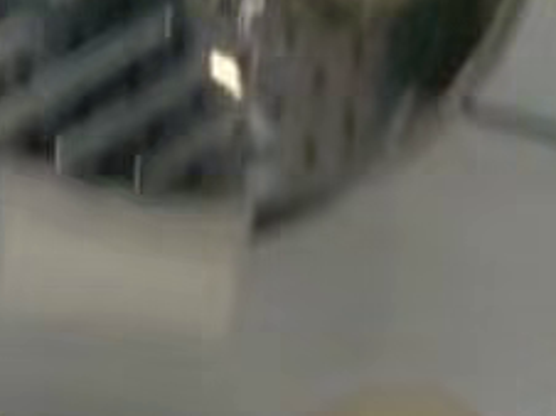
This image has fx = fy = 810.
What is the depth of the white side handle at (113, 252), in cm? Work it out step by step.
True size ≈ 4.7 cm
Endpoints: (101, 328), (124, 192)
Apparent size = sqrt((124 - 101)^2 + (328 - 192)^2) = 138 px
Depth = focal length * true size / apparent size = 810 * 4.7 / 138 = 27.6 cm
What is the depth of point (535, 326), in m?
0.562
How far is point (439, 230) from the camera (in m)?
0.538
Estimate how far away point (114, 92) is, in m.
0.322
